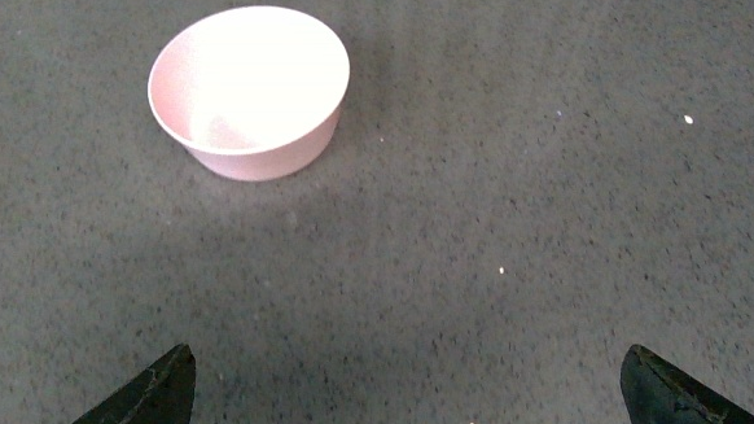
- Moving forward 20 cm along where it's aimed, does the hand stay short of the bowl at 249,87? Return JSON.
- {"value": true}
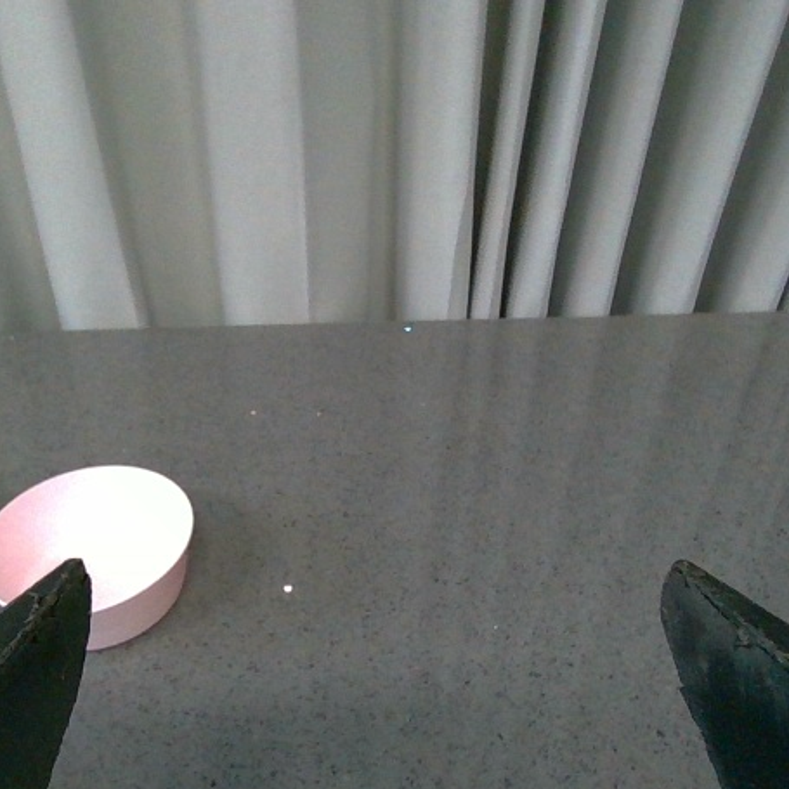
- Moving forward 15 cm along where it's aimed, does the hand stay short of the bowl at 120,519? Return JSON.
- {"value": true}
